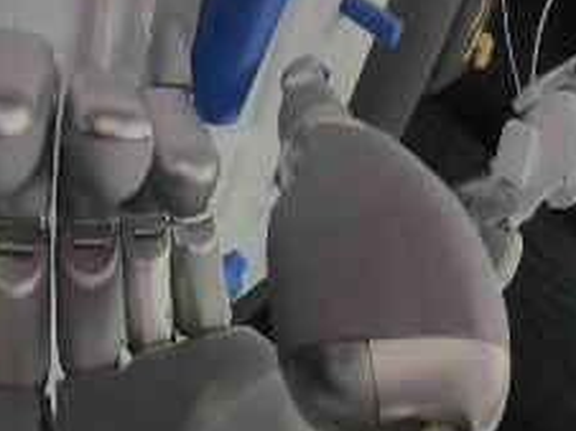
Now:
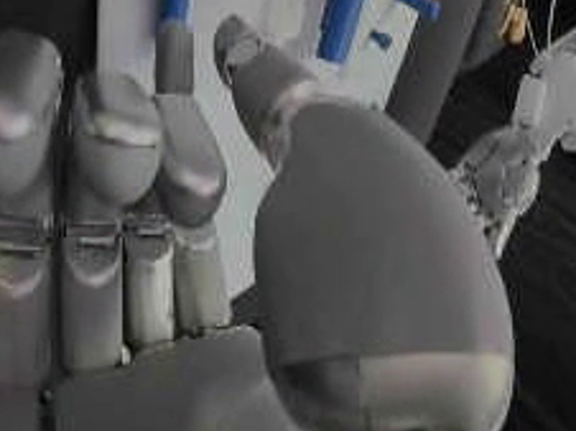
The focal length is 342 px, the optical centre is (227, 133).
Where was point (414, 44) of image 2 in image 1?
[366, 77]
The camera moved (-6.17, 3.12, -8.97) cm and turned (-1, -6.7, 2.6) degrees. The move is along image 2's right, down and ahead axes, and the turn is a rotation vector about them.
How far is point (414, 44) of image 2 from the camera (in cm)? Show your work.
In image 1: (366, 77)
Lens distortion: too large to triangulate
Estimated depth ≈ 41.1 cm
